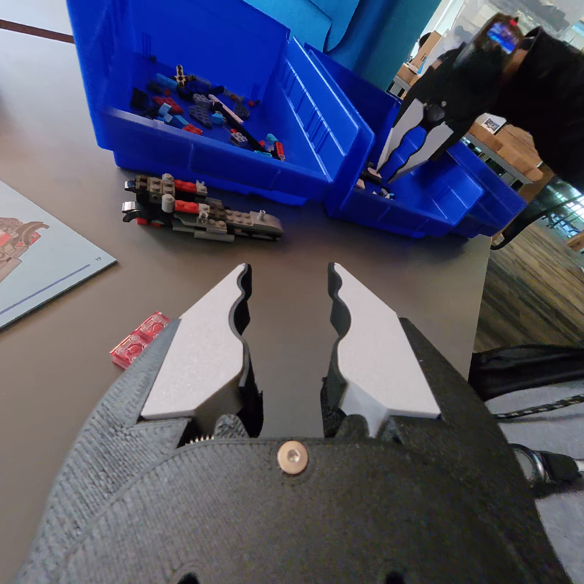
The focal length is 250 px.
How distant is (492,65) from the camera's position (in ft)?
0.757

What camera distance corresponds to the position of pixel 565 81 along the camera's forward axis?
30.0cm

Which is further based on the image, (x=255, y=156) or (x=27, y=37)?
(x=27, y=37)

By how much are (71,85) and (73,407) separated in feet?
1.022

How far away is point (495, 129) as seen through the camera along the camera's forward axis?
3.754ft

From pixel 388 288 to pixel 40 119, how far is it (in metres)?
0.362

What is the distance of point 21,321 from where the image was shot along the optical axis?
0.126 meters

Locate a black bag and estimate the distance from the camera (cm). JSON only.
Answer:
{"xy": [530, 366], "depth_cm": 25.8}

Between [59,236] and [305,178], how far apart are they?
7.92 inches

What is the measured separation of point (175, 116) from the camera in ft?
0.893

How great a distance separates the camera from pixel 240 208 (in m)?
0.253

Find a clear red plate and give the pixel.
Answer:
[139, 339]

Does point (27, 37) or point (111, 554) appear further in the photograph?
point (27, 37)

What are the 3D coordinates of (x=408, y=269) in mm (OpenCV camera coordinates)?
(161, -31, 337)

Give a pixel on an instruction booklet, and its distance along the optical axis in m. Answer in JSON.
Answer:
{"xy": [41, 252], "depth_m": 0.147}

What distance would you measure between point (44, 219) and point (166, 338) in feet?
0.500

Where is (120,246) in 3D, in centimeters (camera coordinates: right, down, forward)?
(-12.1, -3.2, 17.2)

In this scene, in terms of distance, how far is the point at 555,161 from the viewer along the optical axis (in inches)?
13.97

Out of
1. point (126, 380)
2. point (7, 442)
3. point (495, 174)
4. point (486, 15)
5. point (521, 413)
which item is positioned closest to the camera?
point (126, 380)

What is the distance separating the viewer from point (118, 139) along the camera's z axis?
0.178 m
